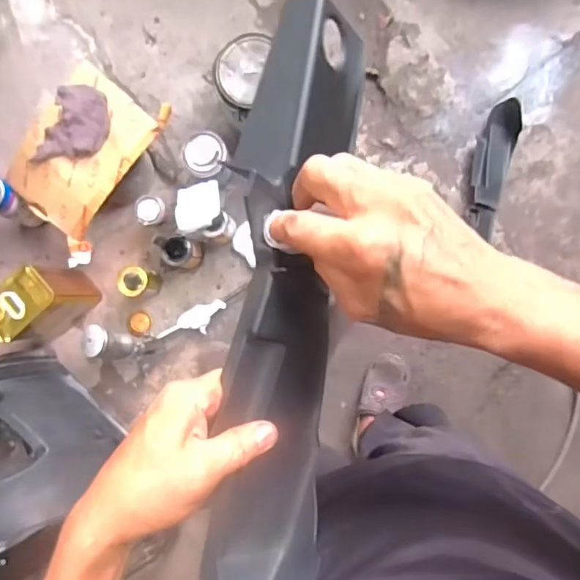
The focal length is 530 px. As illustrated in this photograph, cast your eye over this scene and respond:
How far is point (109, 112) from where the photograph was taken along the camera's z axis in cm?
114.2

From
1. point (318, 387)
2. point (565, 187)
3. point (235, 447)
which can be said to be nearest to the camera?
point (235, 447)

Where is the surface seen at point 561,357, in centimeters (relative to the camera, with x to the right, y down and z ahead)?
(14.4, 3.7, 28.2)

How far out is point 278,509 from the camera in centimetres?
37.5

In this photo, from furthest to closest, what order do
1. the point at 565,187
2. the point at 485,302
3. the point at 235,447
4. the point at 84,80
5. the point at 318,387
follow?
the point at 565,187 > the point at 84,80 > the point at 318,387 > the point at 235,447 > the point at 485,302

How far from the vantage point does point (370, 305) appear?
0.293 metres

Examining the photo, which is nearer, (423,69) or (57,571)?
(57,571)

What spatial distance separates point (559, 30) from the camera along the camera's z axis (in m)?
1.300

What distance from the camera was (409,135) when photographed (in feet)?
4.268

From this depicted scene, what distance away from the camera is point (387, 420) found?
1120mm

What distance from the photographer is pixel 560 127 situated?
129.1cm

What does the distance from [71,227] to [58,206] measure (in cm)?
5.0

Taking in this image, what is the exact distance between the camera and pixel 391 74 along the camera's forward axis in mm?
1302

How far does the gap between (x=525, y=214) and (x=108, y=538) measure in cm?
120.4

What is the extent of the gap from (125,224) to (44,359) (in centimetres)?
39.2

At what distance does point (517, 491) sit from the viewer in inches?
17.02

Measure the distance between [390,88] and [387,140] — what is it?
0.399 ft

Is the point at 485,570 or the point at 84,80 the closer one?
the point at 485,570

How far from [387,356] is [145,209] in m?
0.673

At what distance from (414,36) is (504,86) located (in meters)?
0.245

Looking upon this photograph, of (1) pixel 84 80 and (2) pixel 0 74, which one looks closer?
(1) pixel 84 80

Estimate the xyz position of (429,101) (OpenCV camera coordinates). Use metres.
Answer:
(0.326, -0.436, 1.285)

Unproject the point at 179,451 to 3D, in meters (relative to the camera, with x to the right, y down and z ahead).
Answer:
(-0.066, 0.098, 0.307)
